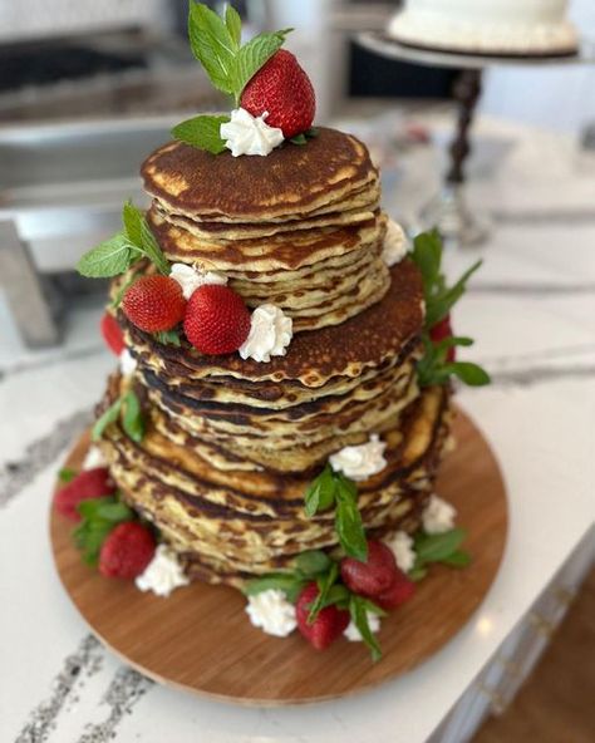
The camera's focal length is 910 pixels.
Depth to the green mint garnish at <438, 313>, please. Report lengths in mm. Roughly 597 millimetres.
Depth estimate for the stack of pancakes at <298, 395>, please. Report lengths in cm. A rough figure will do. The depth is 48 centimetres.
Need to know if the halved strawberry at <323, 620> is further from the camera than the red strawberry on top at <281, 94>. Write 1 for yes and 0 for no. 1
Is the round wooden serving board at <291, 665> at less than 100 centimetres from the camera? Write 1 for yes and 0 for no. 1
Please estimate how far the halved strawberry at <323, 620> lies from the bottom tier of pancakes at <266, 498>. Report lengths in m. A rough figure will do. That's roughly 0.08 metres.
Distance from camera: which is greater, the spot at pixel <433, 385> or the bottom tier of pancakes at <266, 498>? The spot at pixel <433, 385> is the farther one.
